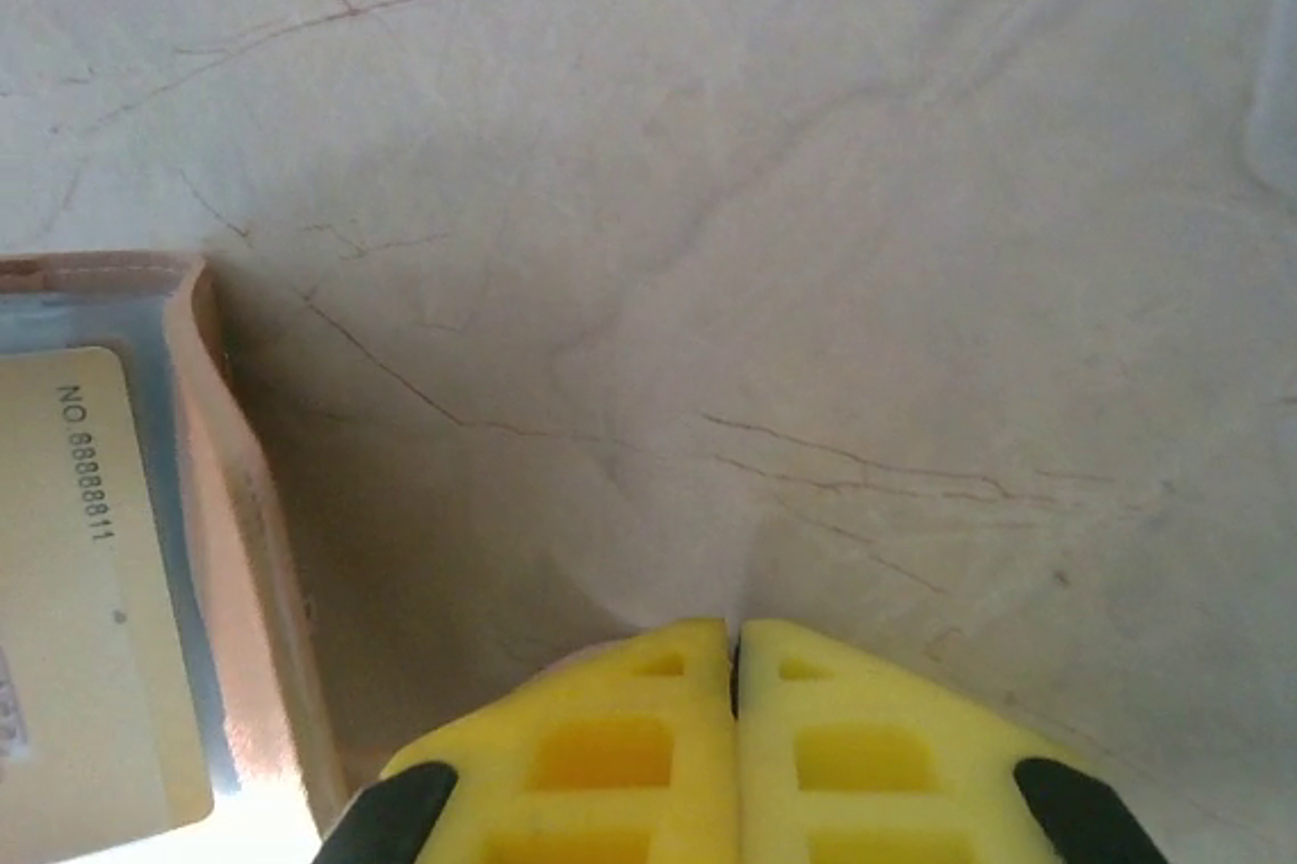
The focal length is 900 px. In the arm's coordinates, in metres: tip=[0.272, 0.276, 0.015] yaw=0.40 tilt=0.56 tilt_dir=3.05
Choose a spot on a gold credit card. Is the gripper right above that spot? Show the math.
Gold credit card: pixel (103, 769)
Spot straight below the gripper: (753, 645)
Error right in the image ~ -0.098 m
Error up in the image ~ -0.037 m
Image right, in the arm's axes = (cos(yaw), sin(yaw)) = (cos(0.40), sin(0.40)) = (0.921, 0.389)
Image up, in the arm's axes = (-sin(yaw), cos(yaw)) = (-0.389, 0.921)
Move = error right * image right + error up * image up = -0.098 * (0.921, 0.389) + (-0.037) * (-0.389, 0.921) = (-0.076, -0.072) m
Goal = tip + move = (0.272, 0.276) + (-0.076, -0.072) = (0.196, 0.204) m
Distance to move = sqrt((-0.076)**2 + (-0.072)**2) = 0.105 m
Lined up (within 0.02 m)? 0.105 >= 0.02, so no
